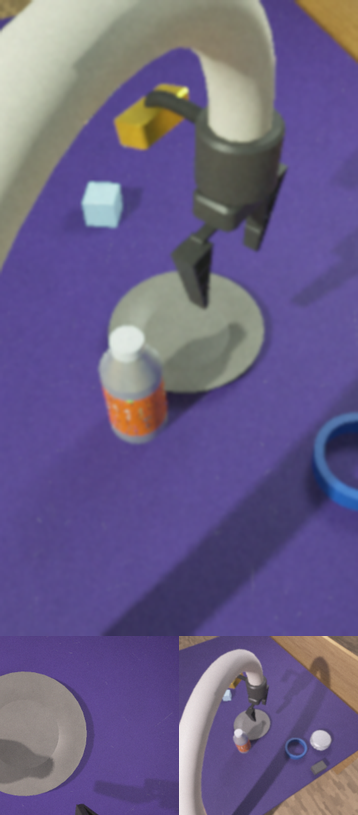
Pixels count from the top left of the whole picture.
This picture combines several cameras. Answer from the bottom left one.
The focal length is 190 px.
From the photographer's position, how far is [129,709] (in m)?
0.312

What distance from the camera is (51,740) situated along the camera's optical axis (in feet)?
0.868

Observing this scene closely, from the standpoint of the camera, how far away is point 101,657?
295mm

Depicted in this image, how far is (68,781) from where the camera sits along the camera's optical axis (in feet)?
0.917

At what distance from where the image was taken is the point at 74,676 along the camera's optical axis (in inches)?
11.00

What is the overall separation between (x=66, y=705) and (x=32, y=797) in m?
0.147

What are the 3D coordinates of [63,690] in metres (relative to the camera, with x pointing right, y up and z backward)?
(-0.034, 0.049, -0.259)

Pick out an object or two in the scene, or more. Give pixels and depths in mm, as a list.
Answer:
- plate [24, 733]: 251 mm

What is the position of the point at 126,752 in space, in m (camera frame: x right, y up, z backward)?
(0.063, -0.042, -0.313)

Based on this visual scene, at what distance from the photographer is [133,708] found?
0.315 meters

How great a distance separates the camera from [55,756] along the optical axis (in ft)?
0.869

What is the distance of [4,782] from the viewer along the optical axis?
234 mm
